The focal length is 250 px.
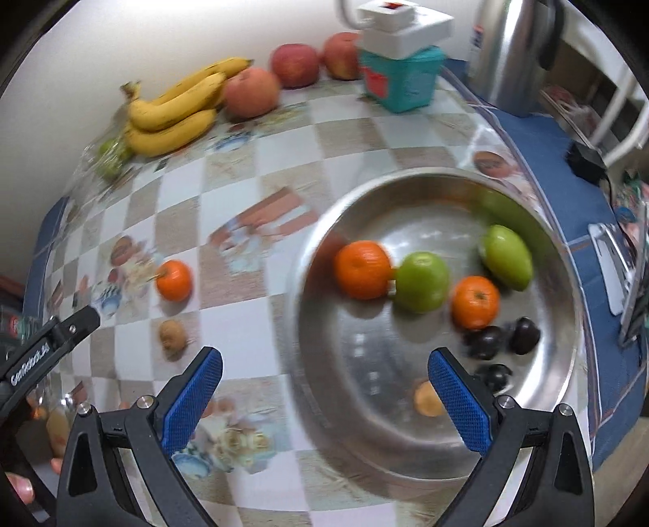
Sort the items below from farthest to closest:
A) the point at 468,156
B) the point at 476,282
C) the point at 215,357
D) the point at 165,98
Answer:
the point at 165,98
the point at 468,156
the point at 476,282
the point at 215,357

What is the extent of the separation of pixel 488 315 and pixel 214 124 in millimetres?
376

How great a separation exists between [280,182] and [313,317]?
13.2 cm

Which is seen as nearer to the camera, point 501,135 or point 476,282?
point 476,282

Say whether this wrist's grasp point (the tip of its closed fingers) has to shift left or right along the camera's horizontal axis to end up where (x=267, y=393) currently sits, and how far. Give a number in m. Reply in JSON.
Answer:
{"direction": "left", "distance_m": 0.042}

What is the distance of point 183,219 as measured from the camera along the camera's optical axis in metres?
0.222

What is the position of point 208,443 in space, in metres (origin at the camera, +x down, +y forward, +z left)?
(0.136, 0.157, 0.095)

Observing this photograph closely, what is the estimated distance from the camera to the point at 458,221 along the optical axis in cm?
18.1

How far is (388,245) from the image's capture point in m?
0.185

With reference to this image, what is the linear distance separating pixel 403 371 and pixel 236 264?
0.509 ft

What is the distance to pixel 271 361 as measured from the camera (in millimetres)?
173

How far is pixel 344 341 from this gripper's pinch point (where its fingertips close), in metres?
0.043

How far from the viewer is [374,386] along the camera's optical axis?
158 millimetres

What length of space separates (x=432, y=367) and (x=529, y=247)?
0.150m

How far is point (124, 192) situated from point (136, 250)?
0.419ft

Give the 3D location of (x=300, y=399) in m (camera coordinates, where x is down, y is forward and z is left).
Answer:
(0.086, 0.162, 0.016)

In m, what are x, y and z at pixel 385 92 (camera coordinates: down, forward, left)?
(-0.206, 0.212, -0.069)

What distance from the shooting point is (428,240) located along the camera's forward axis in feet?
0.599

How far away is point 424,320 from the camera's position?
0.549 ft

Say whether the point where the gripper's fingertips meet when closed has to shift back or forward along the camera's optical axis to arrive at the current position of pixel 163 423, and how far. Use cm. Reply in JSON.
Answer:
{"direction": "back", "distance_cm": 7.3}

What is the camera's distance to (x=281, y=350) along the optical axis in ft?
0.574

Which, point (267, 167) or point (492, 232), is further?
point (267, 167)

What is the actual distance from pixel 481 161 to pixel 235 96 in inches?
11.17

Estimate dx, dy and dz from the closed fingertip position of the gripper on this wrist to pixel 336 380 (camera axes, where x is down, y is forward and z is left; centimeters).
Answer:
(3.1, 2.7, -0.8)

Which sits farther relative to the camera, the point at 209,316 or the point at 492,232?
the point at 209,316

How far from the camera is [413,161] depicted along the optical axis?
0.206m

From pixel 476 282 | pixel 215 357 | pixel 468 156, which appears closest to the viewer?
pixel 215 357
